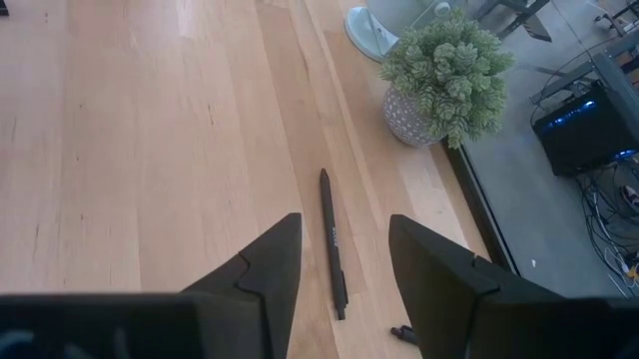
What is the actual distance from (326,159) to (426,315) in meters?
0.276

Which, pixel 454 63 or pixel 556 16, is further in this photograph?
pixel 556 16

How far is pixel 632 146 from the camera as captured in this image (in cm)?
182.8

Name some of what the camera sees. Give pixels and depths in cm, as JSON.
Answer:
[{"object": "black pen", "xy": [331, 242], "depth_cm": 30.2}]

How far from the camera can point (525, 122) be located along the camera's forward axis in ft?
7.540

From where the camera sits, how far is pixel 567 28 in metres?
3.680

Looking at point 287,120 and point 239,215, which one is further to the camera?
point 287,120

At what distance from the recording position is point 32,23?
0.887 ft

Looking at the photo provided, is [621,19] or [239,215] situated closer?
[239,215]

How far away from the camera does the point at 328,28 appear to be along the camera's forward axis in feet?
1.488

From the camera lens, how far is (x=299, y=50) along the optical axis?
0.405m

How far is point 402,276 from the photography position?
0.093 m

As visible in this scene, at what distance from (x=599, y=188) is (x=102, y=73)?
2.952 m

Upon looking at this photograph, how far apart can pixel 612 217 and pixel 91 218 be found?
2922mm

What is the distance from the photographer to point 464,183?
0.430 meters

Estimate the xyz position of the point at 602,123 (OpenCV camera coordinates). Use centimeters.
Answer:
(174.3, -34.2, 196.0)

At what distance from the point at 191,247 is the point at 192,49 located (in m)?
0.208

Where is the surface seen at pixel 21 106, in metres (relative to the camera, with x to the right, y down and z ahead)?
(-0.222, -0.054, 0.240)
